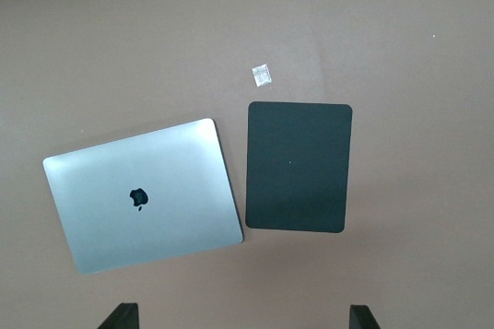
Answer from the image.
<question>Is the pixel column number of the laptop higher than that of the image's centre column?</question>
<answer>no</answer>
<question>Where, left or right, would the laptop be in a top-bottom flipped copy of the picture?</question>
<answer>left</answer>
